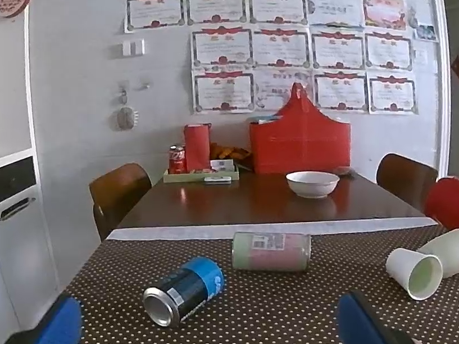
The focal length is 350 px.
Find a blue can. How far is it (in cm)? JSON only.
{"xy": [186, 289], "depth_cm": 46.9}
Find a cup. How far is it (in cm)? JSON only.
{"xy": [417, 271], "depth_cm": 48.3}
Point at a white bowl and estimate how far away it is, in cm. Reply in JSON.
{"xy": [314, 185], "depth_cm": 102.1}
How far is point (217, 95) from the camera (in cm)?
155.0
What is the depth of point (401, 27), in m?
1.383
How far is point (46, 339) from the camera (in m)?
0.086
